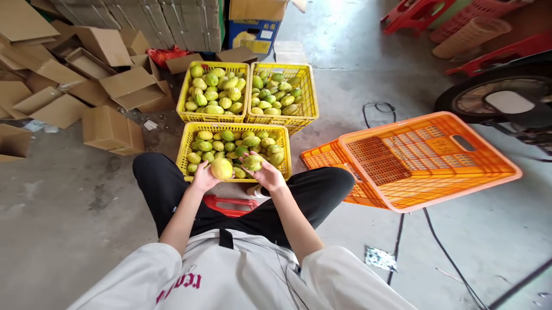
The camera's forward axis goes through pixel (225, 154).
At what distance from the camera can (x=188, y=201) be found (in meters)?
0.35

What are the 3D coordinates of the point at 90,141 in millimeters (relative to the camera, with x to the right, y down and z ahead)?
(-641, -85, 636)

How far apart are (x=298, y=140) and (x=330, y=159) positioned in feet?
0.89

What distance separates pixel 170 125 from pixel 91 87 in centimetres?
58.9

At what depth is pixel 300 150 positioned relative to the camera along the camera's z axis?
2.839 feet

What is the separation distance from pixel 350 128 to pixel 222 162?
1067 millimetres

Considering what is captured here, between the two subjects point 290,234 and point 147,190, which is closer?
point 290,234

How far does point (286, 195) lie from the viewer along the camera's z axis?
35.6 centimetres

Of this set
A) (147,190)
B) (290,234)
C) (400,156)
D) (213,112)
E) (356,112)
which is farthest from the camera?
(356,112)

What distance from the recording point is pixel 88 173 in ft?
2.89

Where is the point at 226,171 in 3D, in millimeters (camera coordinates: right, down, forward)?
(1, 58, 371)

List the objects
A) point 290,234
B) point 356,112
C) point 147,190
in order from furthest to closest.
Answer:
point 356,112
point 147,190
point 290,234

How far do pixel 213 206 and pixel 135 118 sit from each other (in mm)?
955

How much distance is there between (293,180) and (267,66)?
33.60 inches

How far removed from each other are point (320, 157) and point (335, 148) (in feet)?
0.43

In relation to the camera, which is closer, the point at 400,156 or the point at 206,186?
the point at 206,186

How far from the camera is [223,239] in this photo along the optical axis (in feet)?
0.98

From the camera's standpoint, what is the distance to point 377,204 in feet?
1.72

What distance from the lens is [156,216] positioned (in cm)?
37.3

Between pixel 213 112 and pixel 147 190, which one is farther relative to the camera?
pixel 213 112

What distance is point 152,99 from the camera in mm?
849

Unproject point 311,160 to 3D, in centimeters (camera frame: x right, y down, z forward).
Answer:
(49.3, 4.0, 77.5)

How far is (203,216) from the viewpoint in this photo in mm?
400
